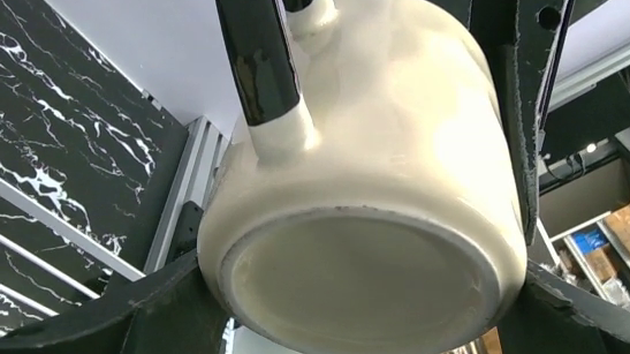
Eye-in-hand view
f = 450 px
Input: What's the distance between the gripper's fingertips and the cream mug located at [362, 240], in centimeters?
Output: 5.5 centimeters
